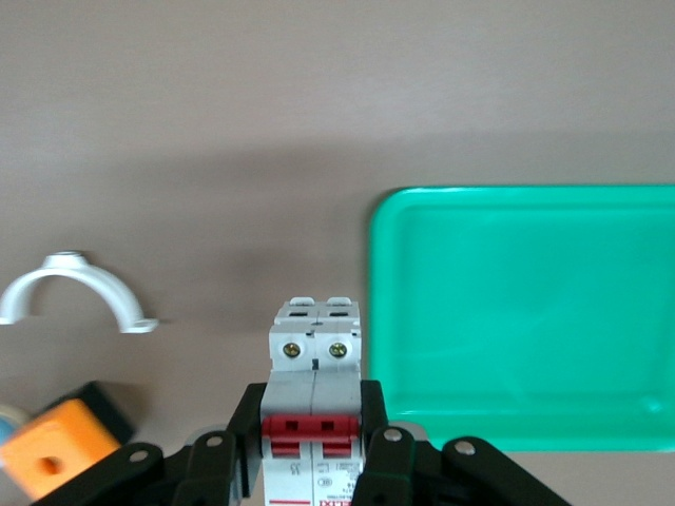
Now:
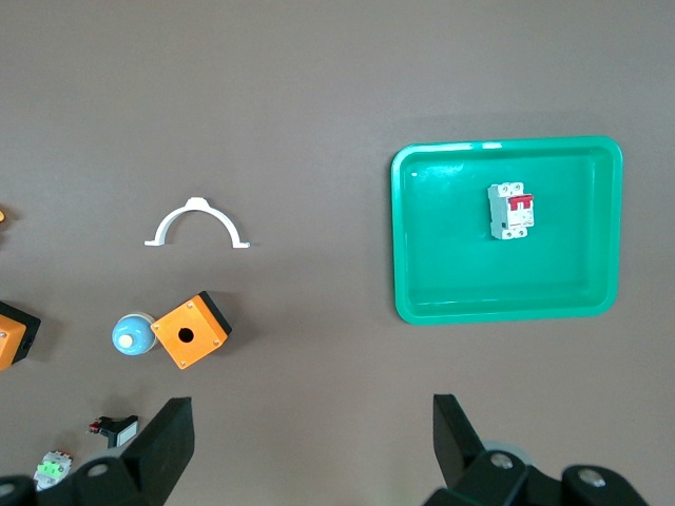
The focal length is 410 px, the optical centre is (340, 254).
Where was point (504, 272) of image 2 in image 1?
[538, 374]
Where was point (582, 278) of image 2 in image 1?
[655, 387]
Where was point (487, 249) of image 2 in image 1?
[516, 340]
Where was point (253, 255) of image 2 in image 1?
[162, 336]
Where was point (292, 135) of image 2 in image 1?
[213, 157]
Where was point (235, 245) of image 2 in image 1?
[130, 327]
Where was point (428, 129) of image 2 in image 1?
[439, 154]
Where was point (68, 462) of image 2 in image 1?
out of view
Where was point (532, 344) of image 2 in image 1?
[565, 466]
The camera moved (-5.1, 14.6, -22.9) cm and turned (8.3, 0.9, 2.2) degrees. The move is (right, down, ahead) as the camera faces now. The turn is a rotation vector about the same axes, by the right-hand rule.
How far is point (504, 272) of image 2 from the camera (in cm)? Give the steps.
Match in image 1: (538, 374)
Lens distortion: small
With the camera's turn undone = (538, 374) rotated by (-8.3, -0.9, -2.2) degrees = (546, 432)
Parallax in y = 432 - 272 = 160 px
Pixels from centre = 432 - 254 = 178 px
Depth = (focal length * move down - pixels from centre * move ahead) / parallax = (410 * 14.6 - 178 * (-22.9)) / 160 = (5986 - (-4076.2)) / 160 = 10062.2 / 160 = 62.9 cm
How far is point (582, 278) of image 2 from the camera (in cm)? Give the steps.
Match in image 1: (655, 387)
Lens distortion: small
With the camera's turn undone = (655, 387) rotated by (-8.3, -0.9, -2.2) degrees = (669, 441)
Parallax in y = 441 - 278 = 163 px
Pixels from centre = 441 - 254 = 187 px
Depth = (focal length * move down - pixels from centre * move ahead) / parallax = (410 * 14.6 - 187 * (-22.9)) / 163 = (5986 - (-4282.3)) / 163 = 10268.3 / 163 = 63.0 cm
